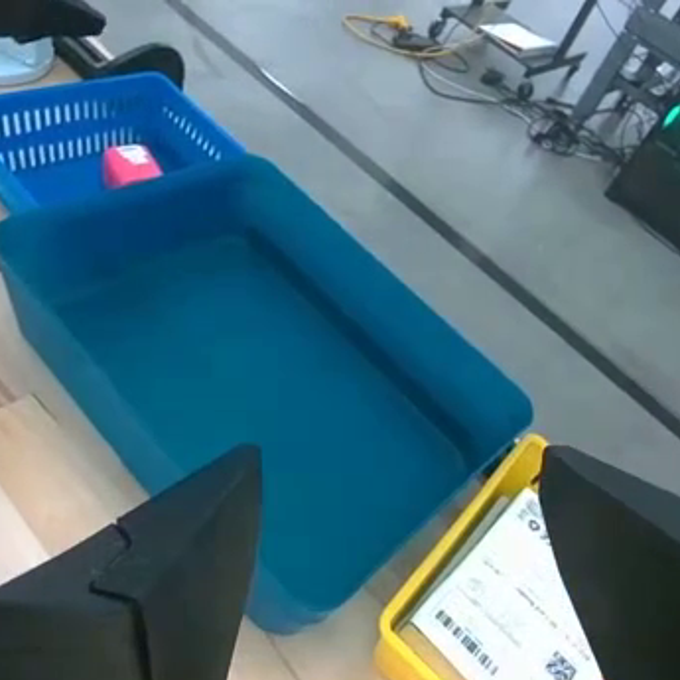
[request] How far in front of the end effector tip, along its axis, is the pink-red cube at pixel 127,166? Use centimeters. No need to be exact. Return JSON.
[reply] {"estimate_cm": 35}
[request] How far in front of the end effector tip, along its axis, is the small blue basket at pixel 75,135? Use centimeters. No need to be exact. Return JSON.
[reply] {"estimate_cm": 38}
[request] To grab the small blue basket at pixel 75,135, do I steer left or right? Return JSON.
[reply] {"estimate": "left"}
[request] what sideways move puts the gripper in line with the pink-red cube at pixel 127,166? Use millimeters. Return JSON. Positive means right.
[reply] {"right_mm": -156}
